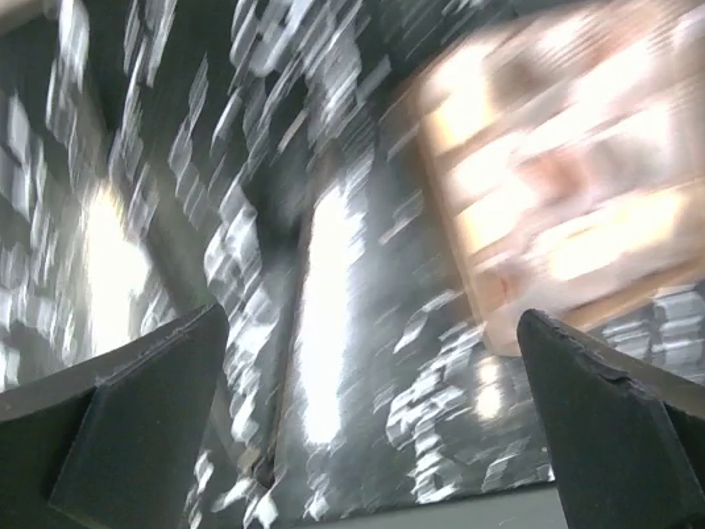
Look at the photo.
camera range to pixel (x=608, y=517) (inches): 3.7
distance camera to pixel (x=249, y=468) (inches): 13.2
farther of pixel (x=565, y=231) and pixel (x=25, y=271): pixel (x=565, y=231)
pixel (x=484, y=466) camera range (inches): 14.8
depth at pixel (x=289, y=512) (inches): 13.7
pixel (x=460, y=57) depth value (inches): 11.5
